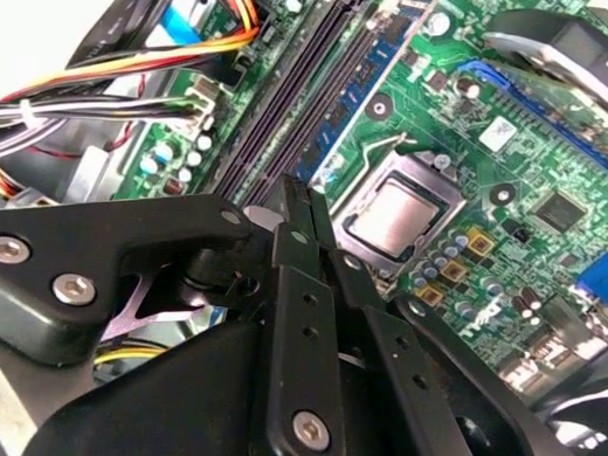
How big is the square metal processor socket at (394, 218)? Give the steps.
Actual span: about 3.3 cm
Edge pixels: (375, 247), (414, 190)
Span in pixels = sqrt((414 - 375)^2 + (247 - 190)^2) = 69 px
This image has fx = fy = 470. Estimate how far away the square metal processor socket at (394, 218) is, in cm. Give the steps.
Depth = focal length * actual span / span in pixels = 470 * 3.3 / 69 = 22.5 cm
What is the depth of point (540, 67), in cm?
14.1
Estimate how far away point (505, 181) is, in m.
0.21
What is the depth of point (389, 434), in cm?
7.9
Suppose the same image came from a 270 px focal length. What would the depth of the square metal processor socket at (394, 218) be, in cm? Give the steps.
Depth = focal length * actual span / span in pixels = 270 * 3.3 / 69 = 12.9 cm
